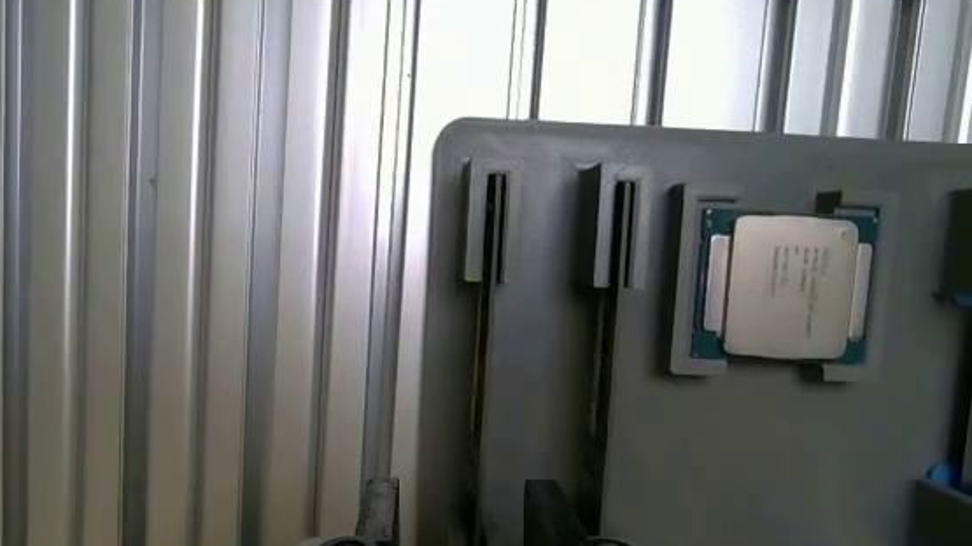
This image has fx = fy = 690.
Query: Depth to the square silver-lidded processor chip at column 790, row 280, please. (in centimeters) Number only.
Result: 20.2
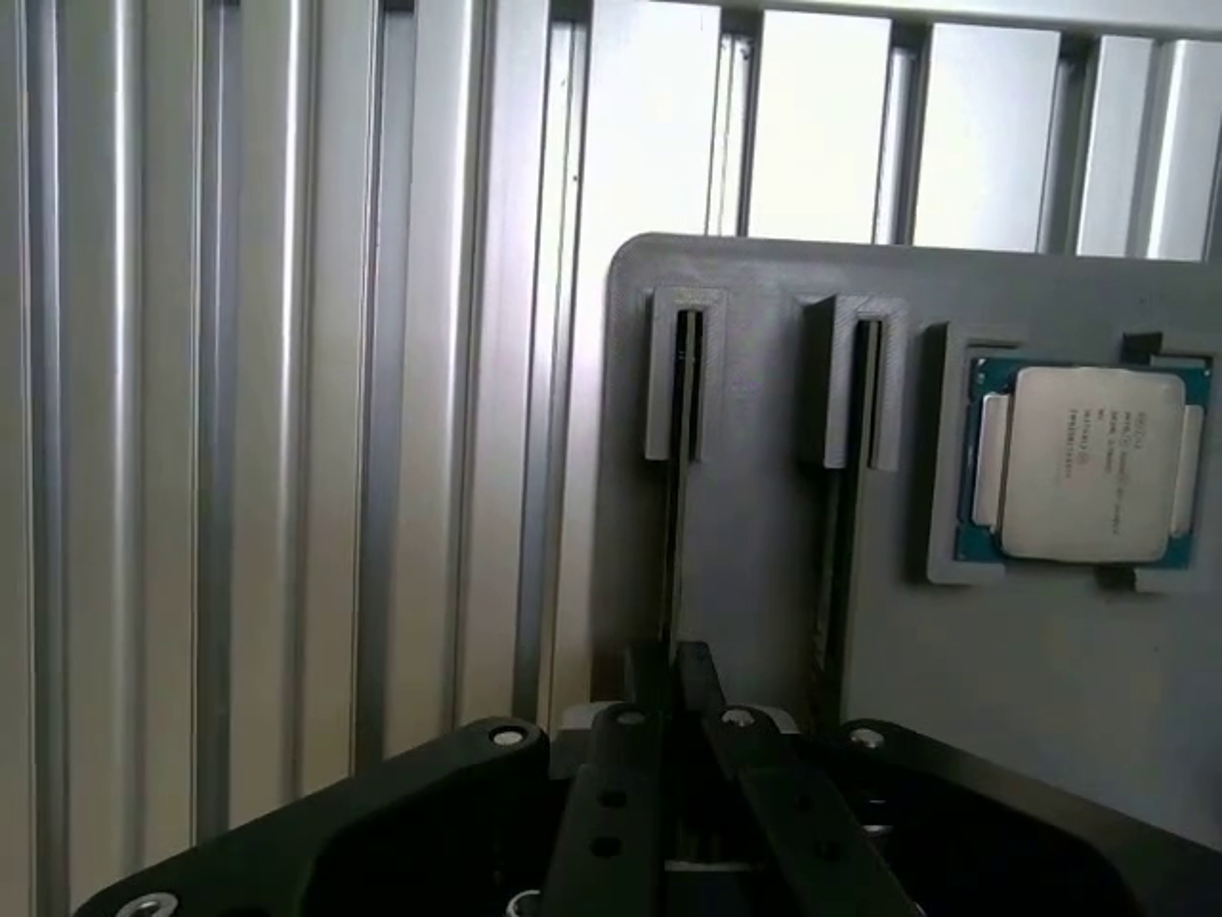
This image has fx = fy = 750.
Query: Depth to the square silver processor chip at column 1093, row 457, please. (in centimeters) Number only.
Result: 16.1
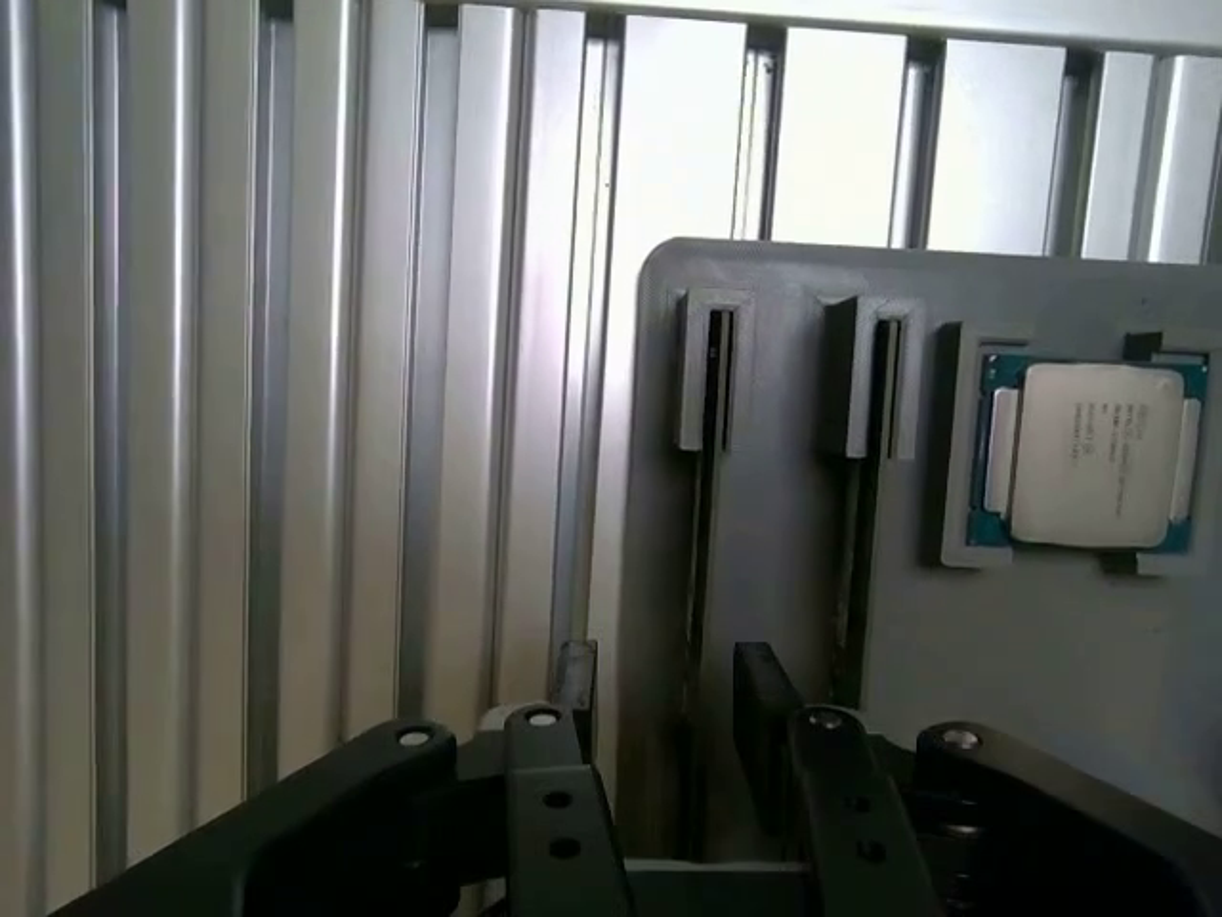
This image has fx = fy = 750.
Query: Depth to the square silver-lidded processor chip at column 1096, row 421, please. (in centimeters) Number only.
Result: 17.1
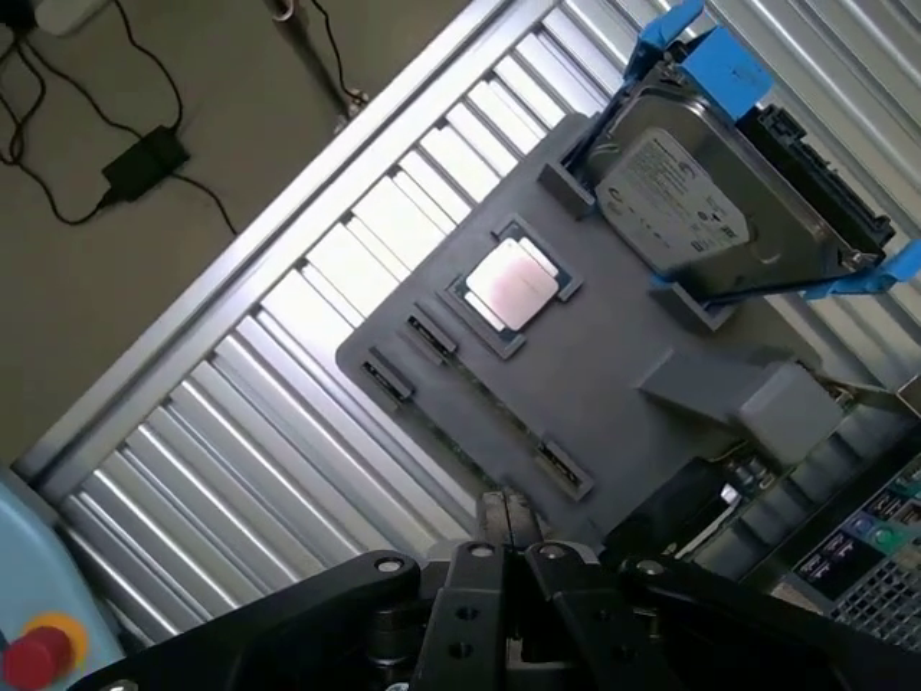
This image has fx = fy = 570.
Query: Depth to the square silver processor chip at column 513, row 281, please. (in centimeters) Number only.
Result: 32.2
